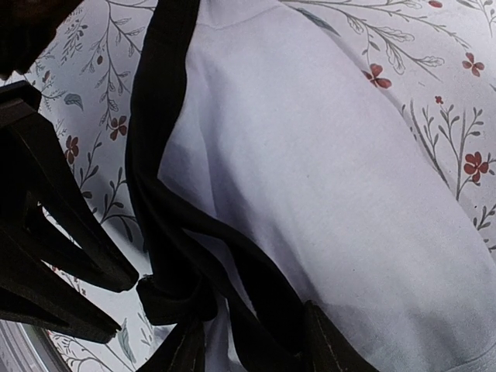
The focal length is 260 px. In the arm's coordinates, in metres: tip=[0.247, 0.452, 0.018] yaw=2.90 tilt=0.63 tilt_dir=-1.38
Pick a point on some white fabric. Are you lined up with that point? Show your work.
White fabric: at (280, 149)
Spot straight below the gripper: (252, 319)
Offset right in the picture: about 0.012 m
Offset up in the picture: about 0.066 m
Picture right, in the arm's axes = (cos(yaw), sin(yaw)) = (cos(2.90), sin(2.90)) = (-0.971, 0.239)
Picture up, in the arm's axes = (-sin(yaw), cos(yaw)) = (-0.239, -0.971)
Move = offset right * picture right + offset up * picture up = 0.012 * (-0.971, 0.239) + 0.066 * (-0.239, -0.971) = (-0.027, -0.061) m
Goal = tip + move = (0.247, 0.452) + (-0.027, -0.061) = (0.220, 0.391) m
Length of the move = sqrt((-0.027)^2 + (-0.061)^2) = 0.067 m
Lined up (within 0.02 m)? 0.067 >= 0.02, so no
